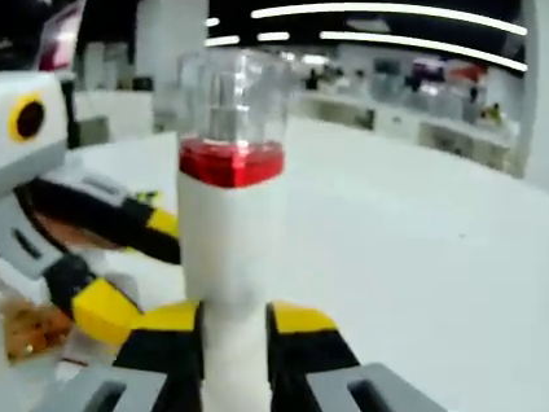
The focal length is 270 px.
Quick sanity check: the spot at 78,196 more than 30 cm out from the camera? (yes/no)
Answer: no
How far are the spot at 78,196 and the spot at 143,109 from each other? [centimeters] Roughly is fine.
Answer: about 206 cm
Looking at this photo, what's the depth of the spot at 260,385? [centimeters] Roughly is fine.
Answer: about 14 cm
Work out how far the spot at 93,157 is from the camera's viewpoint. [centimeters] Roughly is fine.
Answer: about 48 cm
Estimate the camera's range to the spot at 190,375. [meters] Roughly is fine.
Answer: about 0.06 m
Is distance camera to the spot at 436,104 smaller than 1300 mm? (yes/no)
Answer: no
